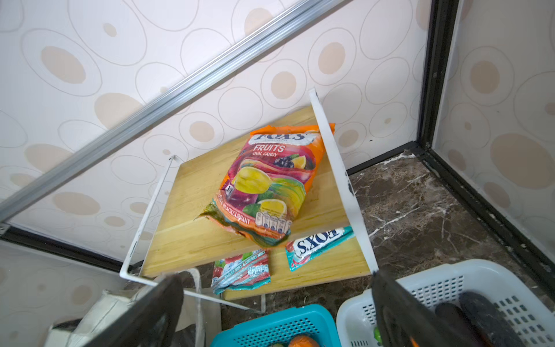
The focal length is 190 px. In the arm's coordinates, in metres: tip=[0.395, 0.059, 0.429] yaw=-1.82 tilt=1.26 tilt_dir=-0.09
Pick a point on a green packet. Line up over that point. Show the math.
Green packet: at (305, 248)
Going straight down, the gripper lands at: (371, 342)
Gap right in the image ~ -0.054 m
Gap up in the image ~ 0.112 m
Image right, in the arm's axes = (cos(yaw), sin(yaw)) = (cos(-1.82), sin(-1.82)) = (-0.247, -0.969)
Image up, in the arm's axes = (-sin(yaw), cos(yaw)) = (0.969, -0.247)
Move = gap right * image right + gap up * image up = -0.054 * (-0.247, -0.969) + 0.112 * (0.969, -0.247) = (0.122, 0.025) m
New position = tip + move = (0.395, 0.059) + (0.122, 0.025) = (0.517, 0.084) m
Distance to move = sqrt(0.122**2 + 0.025**2) = 0.125 m
Lined up before the move (within 0.02 m)? 0.125 >= 0.02, so no
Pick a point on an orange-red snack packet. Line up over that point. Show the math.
Orange-red snack packet: at (266, 183)
Going straight down, the gripper lands at: (371, 342)
Gap right in the image ~ -0.031 m
Gap up in the image ~ 0.103 m
Image right, in the arm's axes = (cos(yaw), sin(yaw)) = (cos(-1.82), sin(-1.82)) = (-0.247, -0.969)
Image up, in the arm's axes = (-sin(yaw), cos(yaw)) = (0.969, -0.247)
Move = gap right * image right + gap up * image up = -0.031 * (-0.247, -0.969) + 0.103 * (0.969, -0.247) = (0.107, 0.005) m
New position = tip + move = (0.395, 0.059) + (0.107, 0.005) = (0.502, 0.064) m
Distance to move = sqrt(0.107**2 + 0.005**2) = 0.107 m
Lined up before the move (within 0.02 m)? 0.107 >= 0.02, so no
